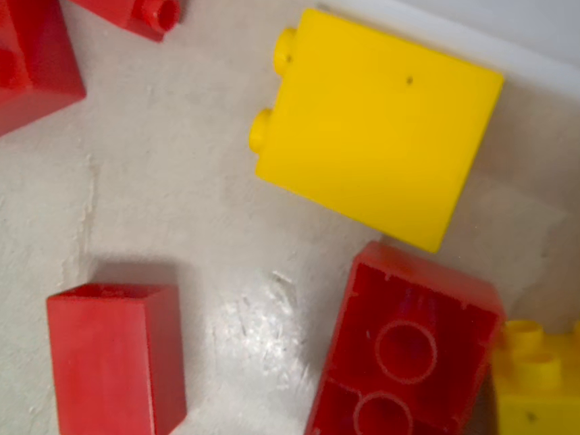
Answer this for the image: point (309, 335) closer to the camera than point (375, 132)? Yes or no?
No
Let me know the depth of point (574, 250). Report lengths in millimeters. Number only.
101
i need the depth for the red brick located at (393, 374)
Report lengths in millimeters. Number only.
95
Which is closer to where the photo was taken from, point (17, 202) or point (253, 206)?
point (253, 206)
